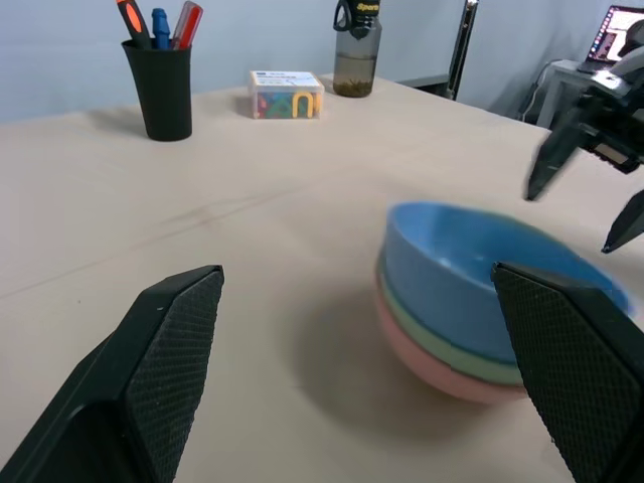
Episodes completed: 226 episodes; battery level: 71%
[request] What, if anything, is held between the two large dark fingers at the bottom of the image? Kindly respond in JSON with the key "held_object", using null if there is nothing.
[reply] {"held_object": null}
[request] i need the depth for the point at 221,255
[reply] 349 mm
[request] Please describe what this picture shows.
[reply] The picture shows a stack of blue, green and pink bowls on a pale table near dark gripper fingers, with a black pen cup, a small clear box of colourful items and a bottle further back.
[request] Please give distance of the point at 143,301 from the green bowl at 451,352.
[reply] 161 mm
[request] Need the closer of the point at 387,309 and the point at 143,301 to the camera.
[reply] The point at 143,301
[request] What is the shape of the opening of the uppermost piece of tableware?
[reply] The opening is round.
[request] Let me know the depth of the green bowl at 451,352.
[reply] 196 mm
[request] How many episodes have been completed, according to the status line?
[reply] According to the status line, 226 episodes have been completed.
